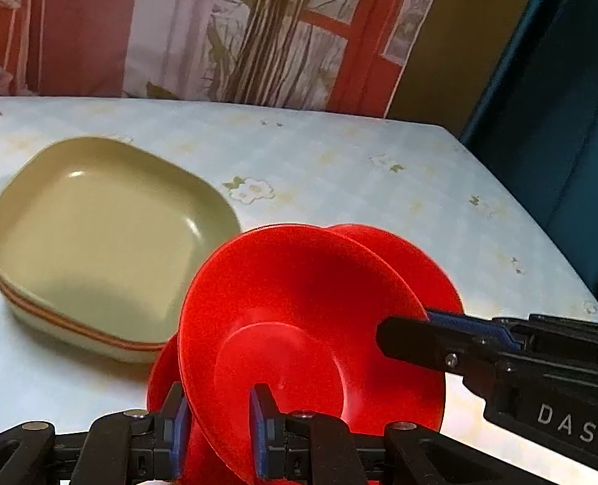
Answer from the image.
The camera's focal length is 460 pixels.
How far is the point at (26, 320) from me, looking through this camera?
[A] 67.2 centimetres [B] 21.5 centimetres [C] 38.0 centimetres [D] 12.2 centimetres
B

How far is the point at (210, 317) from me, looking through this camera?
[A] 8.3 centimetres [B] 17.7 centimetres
B

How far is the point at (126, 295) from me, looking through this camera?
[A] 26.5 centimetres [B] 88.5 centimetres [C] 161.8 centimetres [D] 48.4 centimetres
A

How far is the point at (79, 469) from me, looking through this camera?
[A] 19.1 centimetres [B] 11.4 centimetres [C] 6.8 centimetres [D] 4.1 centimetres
C

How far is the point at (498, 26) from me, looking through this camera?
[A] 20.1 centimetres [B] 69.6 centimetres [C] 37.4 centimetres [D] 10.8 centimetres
B

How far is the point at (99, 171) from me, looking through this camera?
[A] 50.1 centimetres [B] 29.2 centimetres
B

